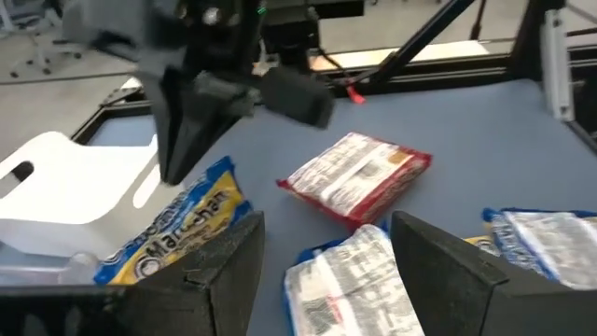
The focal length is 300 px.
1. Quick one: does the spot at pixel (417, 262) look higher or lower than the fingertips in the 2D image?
lower
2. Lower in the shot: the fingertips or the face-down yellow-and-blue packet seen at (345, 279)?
the face-down yellow-and-blue packet seen at (345, 279)
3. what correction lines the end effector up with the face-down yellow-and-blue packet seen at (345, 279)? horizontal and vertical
2.4 centimeters right; 10.3 centimeters down
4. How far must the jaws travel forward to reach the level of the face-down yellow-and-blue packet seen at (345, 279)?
9.4 centimeters
